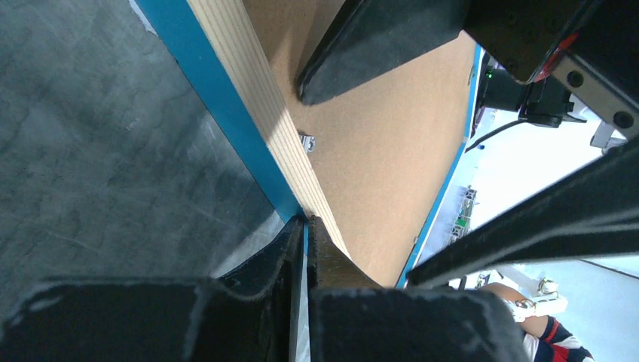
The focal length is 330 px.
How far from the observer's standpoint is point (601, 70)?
0.344 ft

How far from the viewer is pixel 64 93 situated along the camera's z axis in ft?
0.239

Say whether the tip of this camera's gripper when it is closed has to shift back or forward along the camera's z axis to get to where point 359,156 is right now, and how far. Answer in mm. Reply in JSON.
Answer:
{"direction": "forward", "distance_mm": 54}

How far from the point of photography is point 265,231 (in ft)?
0.506

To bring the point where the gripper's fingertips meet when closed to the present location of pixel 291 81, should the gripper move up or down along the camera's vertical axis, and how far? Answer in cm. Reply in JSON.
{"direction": "up", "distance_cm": 5.7}

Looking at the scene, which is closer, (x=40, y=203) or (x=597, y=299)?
(x=40, y=203)

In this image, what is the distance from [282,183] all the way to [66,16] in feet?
0.255

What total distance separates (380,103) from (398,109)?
36mm

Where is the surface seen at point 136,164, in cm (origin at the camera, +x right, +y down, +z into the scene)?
(-5.2, -0.5, 9.2)

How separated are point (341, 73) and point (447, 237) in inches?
32.77

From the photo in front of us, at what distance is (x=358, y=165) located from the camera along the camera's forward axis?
8.09 inches

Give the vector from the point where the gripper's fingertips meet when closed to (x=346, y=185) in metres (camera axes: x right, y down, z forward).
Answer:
(0.023, -0.016, 0.049)

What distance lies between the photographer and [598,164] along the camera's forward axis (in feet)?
0.207

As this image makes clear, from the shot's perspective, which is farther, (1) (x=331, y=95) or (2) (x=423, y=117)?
(2) (x=423, y=117)

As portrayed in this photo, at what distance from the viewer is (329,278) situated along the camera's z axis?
3.09 inches

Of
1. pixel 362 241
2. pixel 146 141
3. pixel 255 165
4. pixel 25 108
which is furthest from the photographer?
pixel 362 241

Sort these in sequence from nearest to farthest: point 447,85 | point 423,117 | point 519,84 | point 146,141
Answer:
point 146,141, point 423,117, point 447,85, point 519,84

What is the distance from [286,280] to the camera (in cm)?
8.5

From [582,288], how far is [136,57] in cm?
273.9

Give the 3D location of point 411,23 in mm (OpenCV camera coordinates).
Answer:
(34, -59, 119)

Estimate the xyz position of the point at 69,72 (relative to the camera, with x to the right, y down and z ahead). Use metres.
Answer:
(-0.056, -0.025, 0.072)

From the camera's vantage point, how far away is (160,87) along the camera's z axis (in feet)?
0.298

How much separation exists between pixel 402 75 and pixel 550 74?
0.115 metres

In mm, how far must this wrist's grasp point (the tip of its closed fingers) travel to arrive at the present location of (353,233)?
90

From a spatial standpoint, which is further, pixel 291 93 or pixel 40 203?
pixel 291 93

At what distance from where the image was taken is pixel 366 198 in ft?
0.770

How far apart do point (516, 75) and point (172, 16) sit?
0.121m
